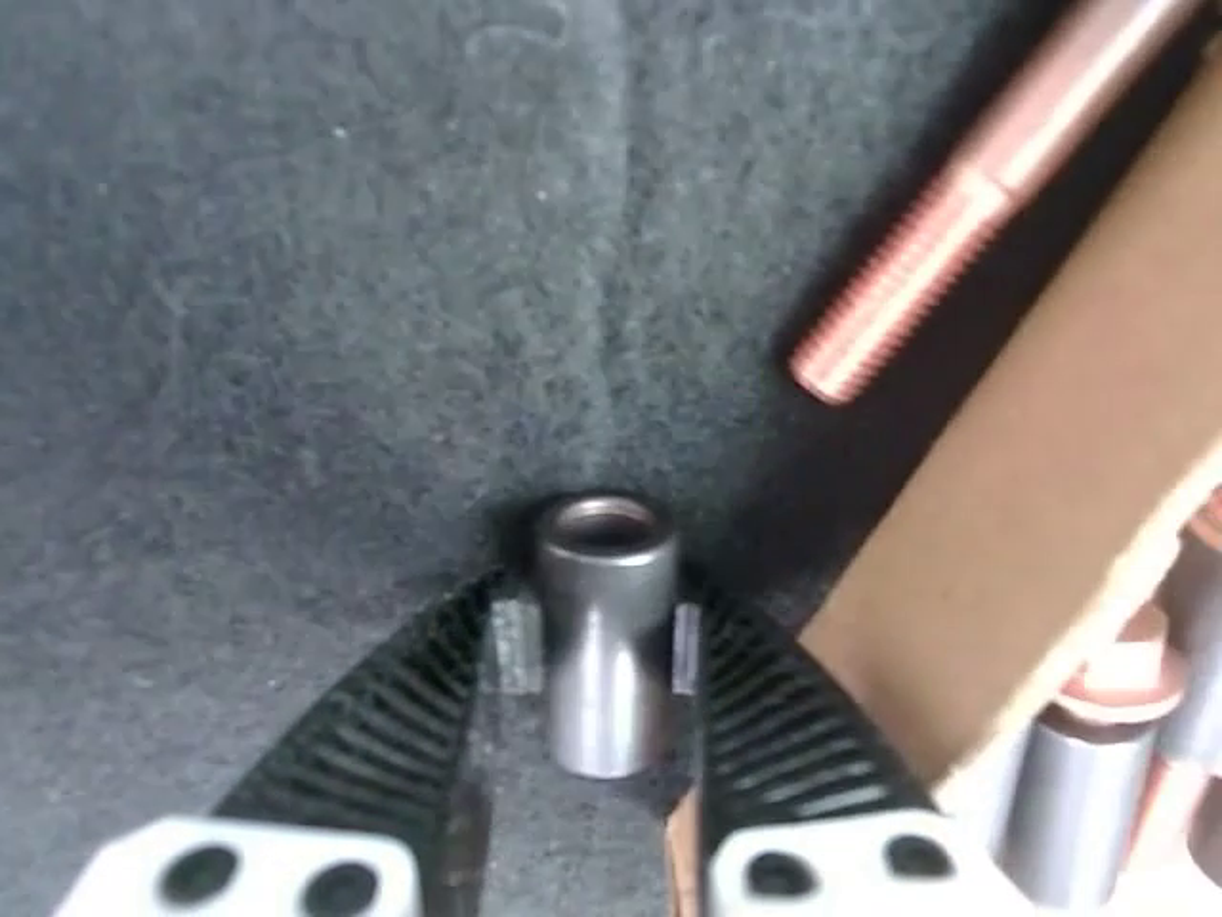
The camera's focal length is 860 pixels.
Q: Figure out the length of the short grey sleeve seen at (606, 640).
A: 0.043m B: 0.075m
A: A
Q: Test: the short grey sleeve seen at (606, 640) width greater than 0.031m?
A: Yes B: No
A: B
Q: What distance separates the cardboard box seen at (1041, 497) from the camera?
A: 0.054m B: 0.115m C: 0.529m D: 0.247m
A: B
